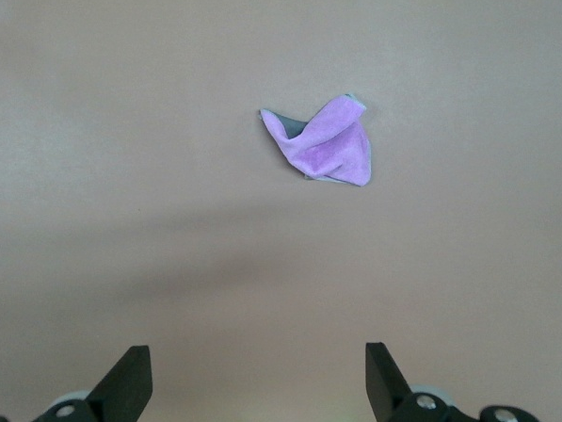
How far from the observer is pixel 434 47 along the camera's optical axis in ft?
1.88

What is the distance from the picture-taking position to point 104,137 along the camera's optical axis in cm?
60.5

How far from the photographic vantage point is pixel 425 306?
64.7 centimetres

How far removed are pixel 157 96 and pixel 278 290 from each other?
0.38m

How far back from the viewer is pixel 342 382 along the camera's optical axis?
674 millimetres

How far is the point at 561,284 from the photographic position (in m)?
0.64

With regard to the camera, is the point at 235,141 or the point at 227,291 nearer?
the point at 235,141

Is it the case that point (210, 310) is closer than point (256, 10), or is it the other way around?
point (256, 10)

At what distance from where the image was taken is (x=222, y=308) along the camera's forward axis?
2.140 ft

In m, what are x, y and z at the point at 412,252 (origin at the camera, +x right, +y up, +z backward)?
(0.230, -0.073, -0.631)

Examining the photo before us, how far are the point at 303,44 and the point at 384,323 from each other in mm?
496

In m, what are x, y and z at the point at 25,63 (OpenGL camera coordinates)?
(-0.409, 0.236, -0.586)

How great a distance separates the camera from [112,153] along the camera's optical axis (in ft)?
2.00

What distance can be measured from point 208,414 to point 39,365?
0.33 metres

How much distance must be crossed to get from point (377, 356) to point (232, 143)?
51.2cm

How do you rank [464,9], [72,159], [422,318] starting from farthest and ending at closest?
[422,318]
[72,159]
[464,9]

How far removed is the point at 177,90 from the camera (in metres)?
0.59

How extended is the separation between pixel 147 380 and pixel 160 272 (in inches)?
20.46

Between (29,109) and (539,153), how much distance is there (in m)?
0.85

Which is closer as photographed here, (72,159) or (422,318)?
(72,159)

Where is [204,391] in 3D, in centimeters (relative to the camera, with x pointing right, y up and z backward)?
(-14.4, -34.0, -68.0)

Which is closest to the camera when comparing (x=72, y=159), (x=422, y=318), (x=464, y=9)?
(x=464, y=9)

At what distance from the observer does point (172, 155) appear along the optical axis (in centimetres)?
60.8
